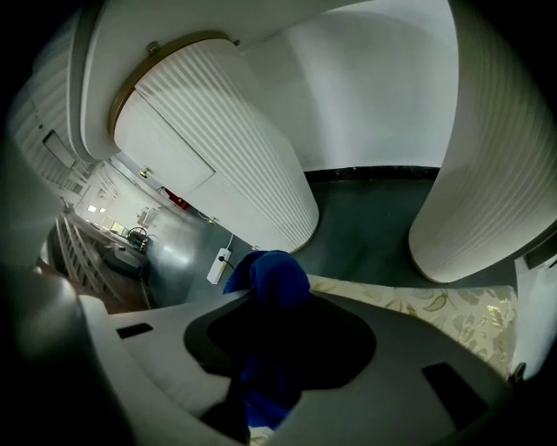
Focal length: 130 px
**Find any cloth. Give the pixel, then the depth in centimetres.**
[271, 281], 9.0 centimeters

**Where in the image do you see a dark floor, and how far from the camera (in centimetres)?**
[373, 218], 52.0 centimeters

